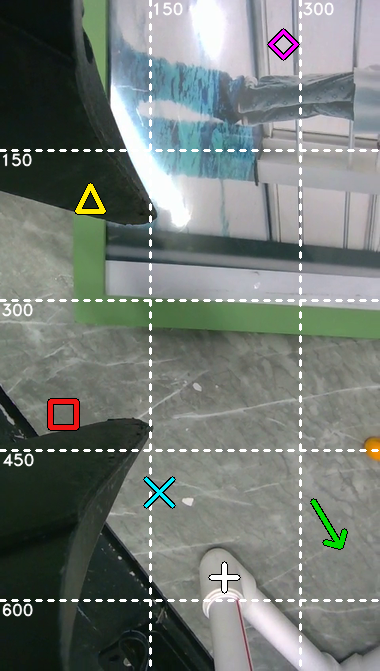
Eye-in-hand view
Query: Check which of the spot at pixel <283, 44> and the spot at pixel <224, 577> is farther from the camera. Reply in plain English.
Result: Looking at the spot at pixel <283, 44> and the spot at pixel <224, 577>, the one further back is the spot at pixel <224, 577>.
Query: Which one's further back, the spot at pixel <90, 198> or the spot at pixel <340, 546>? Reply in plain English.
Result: Looking at the spot at pixel <90, 198> and the spot at pixel <340, 546>, the one further back is the spot at pixel <340, 546>.
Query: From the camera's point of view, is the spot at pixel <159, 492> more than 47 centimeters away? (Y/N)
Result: N
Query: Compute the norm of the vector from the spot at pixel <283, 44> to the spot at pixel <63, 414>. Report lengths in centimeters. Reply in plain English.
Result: From the spot at pixel <283, 44> to the spot at pixel <63, 414> it is 30.2 centimeters.
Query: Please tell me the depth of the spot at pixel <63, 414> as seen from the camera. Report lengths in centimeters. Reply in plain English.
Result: The camera sees the spot at pixel <63, 414> at a depth of 27.7 centimeters.
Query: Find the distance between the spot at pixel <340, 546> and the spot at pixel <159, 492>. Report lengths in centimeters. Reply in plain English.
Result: The vector from the spot at pixel <340, 546> to the spot at pixel <159, 492> has a length of 17.6 centimeters.
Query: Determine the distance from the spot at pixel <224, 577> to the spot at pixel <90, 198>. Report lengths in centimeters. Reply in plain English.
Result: The spot at pixel <90, 198> lies at a distance from the spot at pixel <224, 577> of about 28.8 centimeters.
